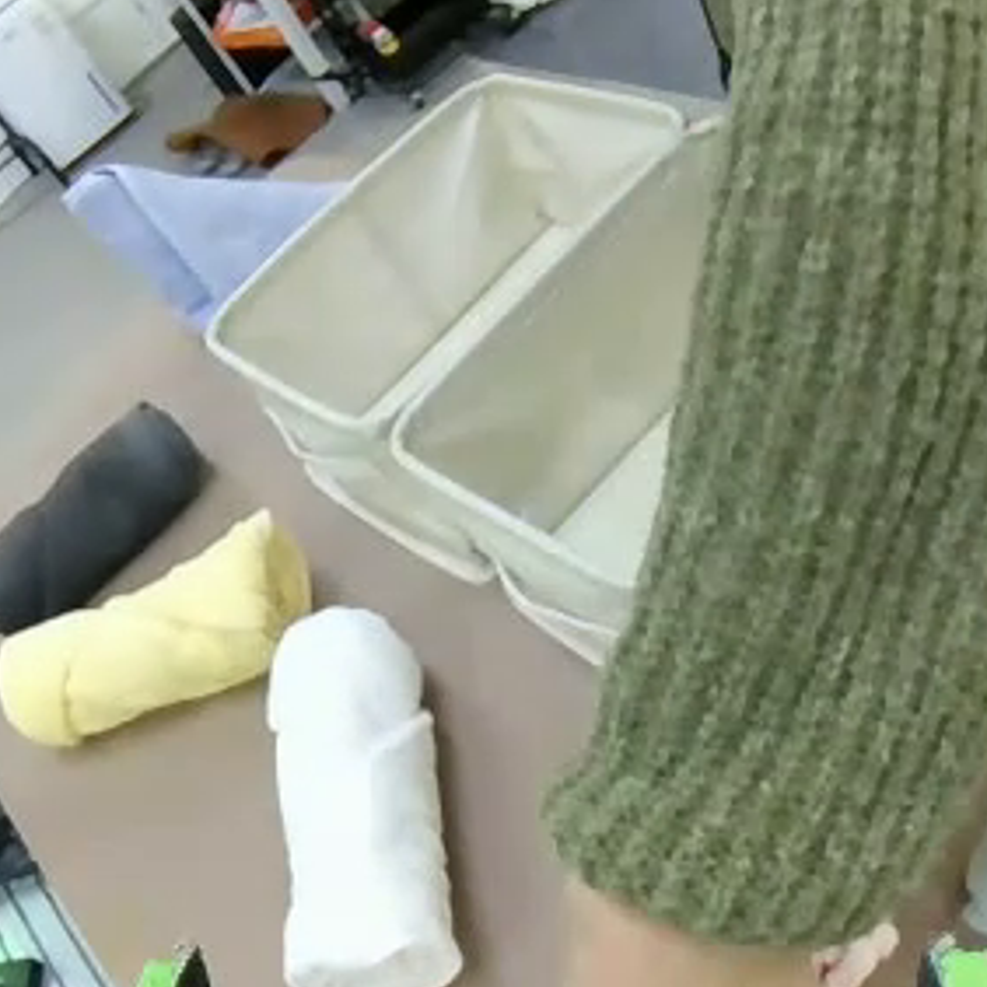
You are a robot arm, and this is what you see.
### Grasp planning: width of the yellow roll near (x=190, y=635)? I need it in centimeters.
I'd estimate 7.5 centimeters.

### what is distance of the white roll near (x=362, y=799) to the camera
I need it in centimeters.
61.1 centimeters from the camera.

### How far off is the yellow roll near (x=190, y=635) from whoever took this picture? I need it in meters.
It's roughly 0.752 meters from the lens.

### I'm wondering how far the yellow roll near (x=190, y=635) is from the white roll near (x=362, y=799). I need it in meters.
About 0.204 meters.

